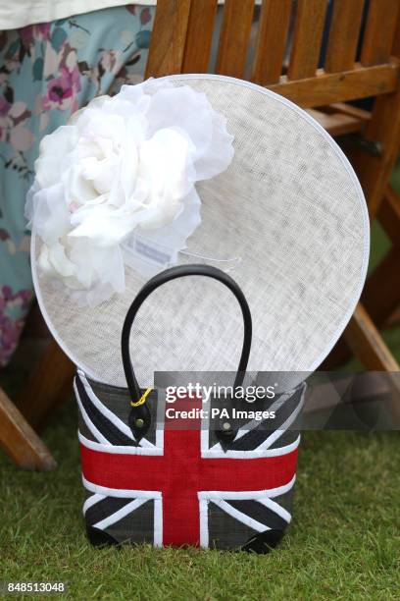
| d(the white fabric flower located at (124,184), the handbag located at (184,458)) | 36 cm |
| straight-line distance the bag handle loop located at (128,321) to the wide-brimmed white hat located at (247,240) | 30 cm |
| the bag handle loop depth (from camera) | 171 cm |
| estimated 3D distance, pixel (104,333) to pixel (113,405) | 14 cm |
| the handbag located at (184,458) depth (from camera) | 178 cm |
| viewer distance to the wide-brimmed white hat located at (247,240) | 195 cm |
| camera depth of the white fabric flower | 174 cm |
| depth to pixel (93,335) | 188 cm |
